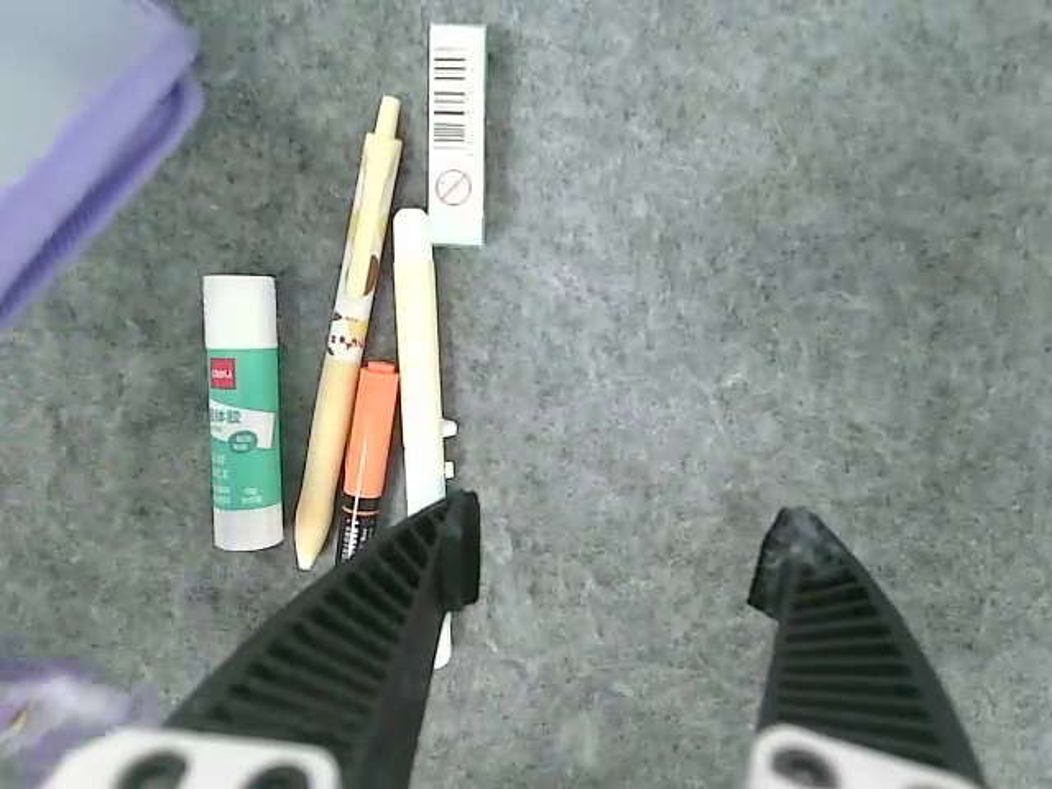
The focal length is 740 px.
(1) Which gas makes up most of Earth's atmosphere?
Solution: nitrogen
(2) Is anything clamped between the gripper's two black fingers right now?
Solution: No, the fingers are open with only bare grey surface between them.
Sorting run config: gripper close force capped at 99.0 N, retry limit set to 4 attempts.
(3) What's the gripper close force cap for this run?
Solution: The close force is capped at 99.0 N.
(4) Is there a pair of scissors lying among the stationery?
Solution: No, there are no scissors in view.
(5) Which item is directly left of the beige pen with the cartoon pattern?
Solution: the green and white glue stick
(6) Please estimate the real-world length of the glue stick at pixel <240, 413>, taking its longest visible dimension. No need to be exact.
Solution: 8 cm
